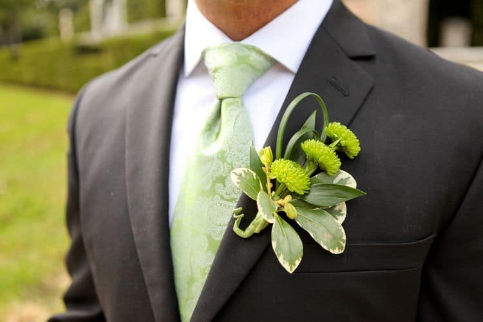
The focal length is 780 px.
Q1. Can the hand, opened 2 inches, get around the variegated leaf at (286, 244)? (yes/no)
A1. yes

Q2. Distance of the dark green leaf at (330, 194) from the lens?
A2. 21.5 inches

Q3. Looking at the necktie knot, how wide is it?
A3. 2.0 inches

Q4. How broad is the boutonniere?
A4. 3.6 inches

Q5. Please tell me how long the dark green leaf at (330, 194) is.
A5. 1.8 inches

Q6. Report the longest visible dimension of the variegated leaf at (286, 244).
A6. 1.6 inches

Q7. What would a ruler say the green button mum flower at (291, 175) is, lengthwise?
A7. 1.2 inches

